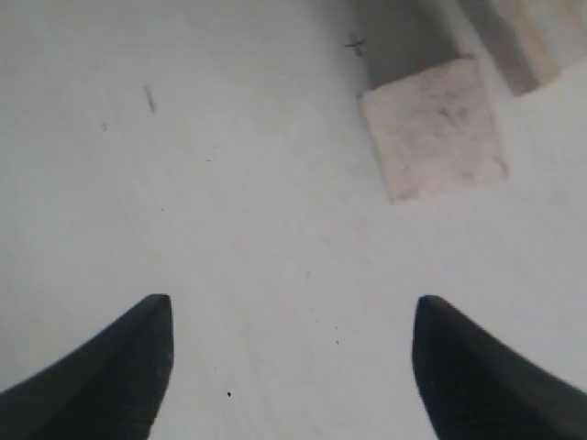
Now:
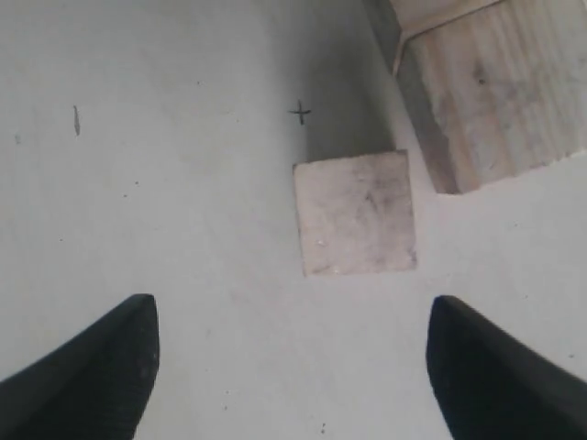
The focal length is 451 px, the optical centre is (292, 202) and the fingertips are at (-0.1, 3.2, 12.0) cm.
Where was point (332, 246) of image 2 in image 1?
[415, 169]
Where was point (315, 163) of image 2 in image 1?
[381, 88]
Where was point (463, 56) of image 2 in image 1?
out of view
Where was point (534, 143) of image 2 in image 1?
out of view
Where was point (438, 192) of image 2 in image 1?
[515, 91]
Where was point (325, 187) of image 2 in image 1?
[396, 111]
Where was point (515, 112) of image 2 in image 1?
out of view
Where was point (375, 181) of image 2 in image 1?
[447, 94]
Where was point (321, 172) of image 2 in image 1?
[389, 97]
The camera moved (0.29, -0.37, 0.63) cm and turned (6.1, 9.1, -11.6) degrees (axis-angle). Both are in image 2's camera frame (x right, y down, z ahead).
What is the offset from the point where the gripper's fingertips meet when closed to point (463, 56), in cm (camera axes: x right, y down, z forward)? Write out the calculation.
Same point in image 1: out of view, so can't triangulate
Estimated depth ≈ 13.4 cm
Right of the camera = (x − centre x) × depth ÷ focal length = (463 − 292) × 13.4 ÷ 451 = 5.1 cm
Down from the camera = (y − centre y) × depth ÷ focal length = (56 − 202) × 13.4 ÷ 451 = -4.3 cm
Offset = (right, down, depth) − fingertips = (5.1, -4.3, 13.4) − (-0.1, 3.2, 12.0) = (5.2, -7.5, 1.4) cm
Between the fingers? no
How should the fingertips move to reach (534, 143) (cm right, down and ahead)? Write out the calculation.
Same point in image 1: out of view, so can't triangulate
Estimated depth ≈ 13.0 cm
Right of the camera = (x − centre x) × depth ÷ focal length = (534 − 292) × 13.0 ÷ 451 = 7.0 cm
Down from the camera = (y − centre y) × depth ÷ focal length = (143 − 202) × 13.0 ÷ 451 = -1.7 cm
Offset = (right, down, depth) − fingertips = (7.0, -1.7, 13.0) − (-0.1, 3.2, 12.0) = (7.1, -4.9, 1.0) cm
Between the fingers? no
